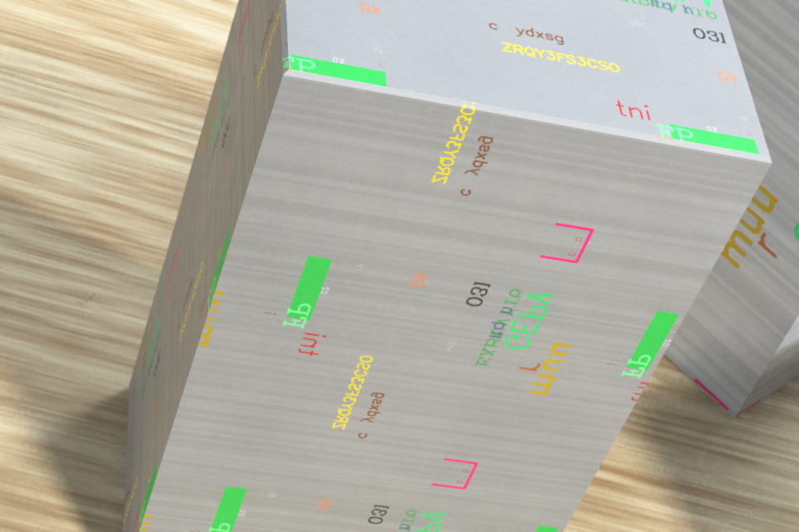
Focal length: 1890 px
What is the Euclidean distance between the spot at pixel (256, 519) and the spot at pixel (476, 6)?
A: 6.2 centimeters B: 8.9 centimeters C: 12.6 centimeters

C: 12.6 centimeters

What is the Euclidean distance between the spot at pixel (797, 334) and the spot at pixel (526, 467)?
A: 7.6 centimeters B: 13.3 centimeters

B: 13.3 centimeters

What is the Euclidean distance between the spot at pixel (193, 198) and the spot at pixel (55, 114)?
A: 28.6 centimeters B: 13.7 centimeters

B: 13.7 centimeters

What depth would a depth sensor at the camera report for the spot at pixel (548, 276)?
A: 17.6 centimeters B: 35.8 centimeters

B: 35.8 centimeters

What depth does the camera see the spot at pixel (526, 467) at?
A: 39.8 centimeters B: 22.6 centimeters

A: 39.8 centimeters

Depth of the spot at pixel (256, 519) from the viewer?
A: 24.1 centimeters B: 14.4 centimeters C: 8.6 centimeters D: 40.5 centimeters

D: 40.5 centimeters

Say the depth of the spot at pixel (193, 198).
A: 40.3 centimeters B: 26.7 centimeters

A: 40.3 centimeters

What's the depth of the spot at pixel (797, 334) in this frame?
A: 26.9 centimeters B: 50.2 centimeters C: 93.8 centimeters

B: 50.2 centimeters

